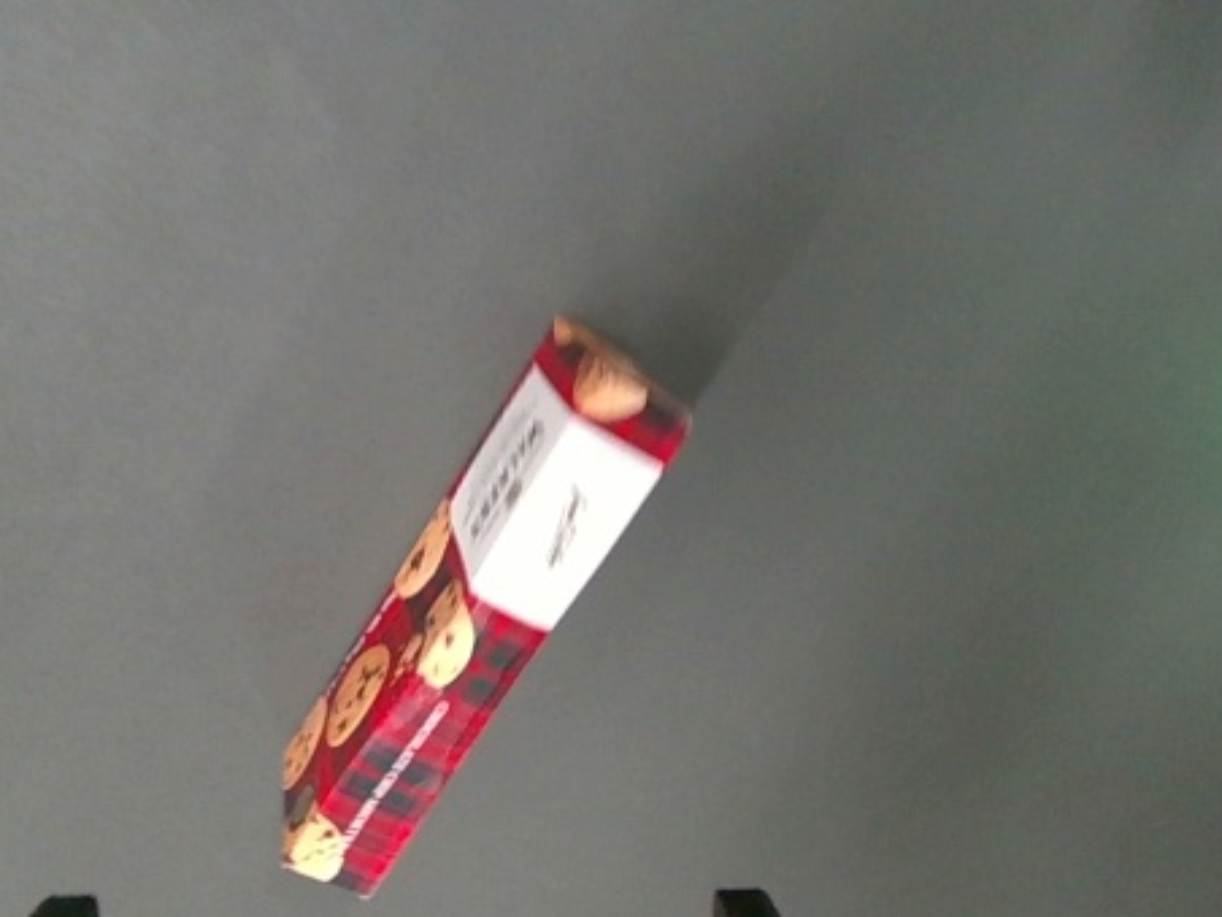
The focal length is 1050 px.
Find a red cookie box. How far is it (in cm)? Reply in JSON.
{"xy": [474, 612], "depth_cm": 38.8}
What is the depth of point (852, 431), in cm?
46.3
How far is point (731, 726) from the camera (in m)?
0.522
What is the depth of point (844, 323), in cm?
44.3
